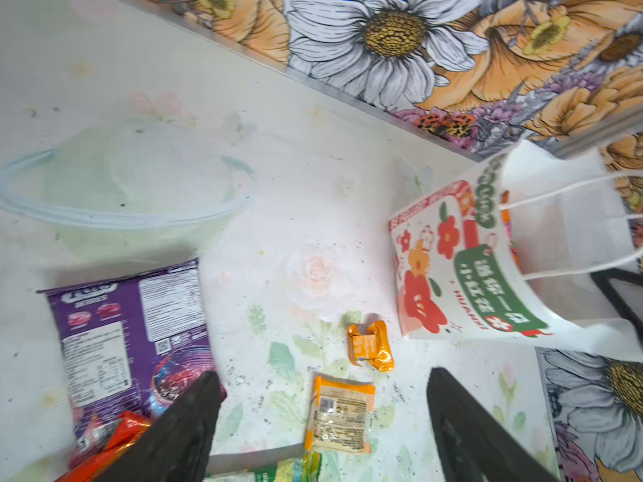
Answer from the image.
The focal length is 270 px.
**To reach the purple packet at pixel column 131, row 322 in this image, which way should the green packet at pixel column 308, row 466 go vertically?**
up

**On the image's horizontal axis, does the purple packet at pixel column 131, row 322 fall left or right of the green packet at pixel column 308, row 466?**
left

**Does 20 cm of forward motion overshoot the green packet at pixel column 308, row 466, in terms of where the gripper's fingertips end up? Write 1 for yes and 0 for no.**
1

